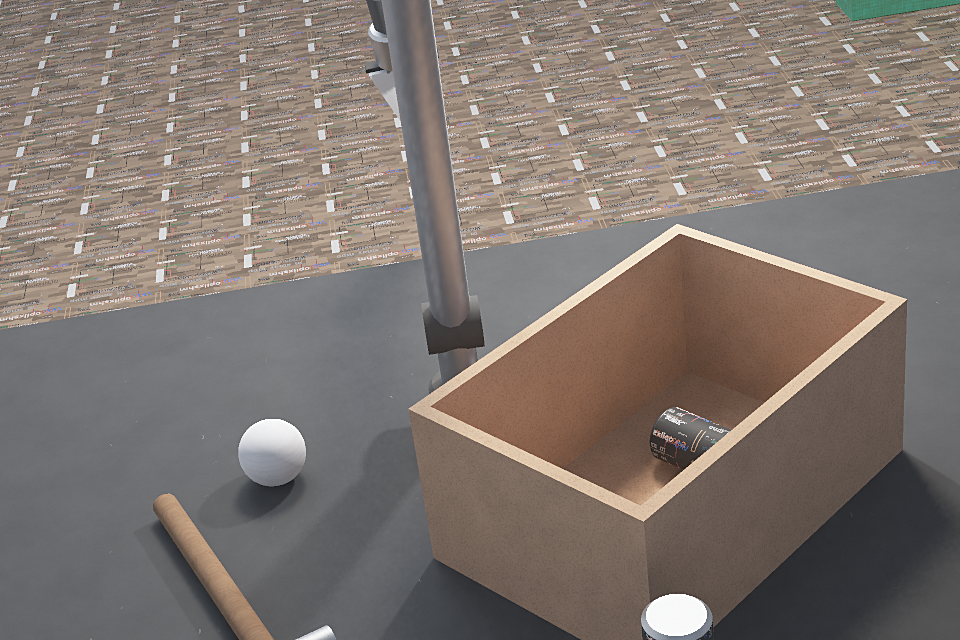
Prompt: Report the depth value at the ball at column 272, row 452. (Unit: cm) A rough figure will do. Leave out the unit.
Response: 158

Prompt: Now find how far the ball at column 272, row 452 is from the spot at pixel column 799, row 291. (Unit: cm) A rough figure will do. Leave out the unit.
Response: 53

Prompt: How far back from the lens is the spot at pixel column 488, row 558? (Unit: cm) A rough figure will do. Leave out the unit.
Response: 143

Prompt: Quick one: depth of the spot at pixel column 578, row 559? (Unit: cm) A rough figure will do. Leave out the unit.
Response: 133

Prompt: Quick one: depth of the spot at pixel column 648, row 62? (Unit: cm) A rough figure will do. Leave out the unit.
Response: 435

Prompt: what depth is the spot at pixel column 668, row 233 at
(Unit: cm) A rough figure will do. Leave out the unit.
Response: 161

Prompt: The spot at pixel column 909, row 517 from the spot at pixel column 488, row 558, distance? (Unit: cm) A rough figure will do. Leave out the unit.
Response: 38

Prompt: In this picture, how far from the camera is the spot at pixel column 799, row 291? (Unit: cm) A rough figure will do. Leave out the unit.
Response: 153

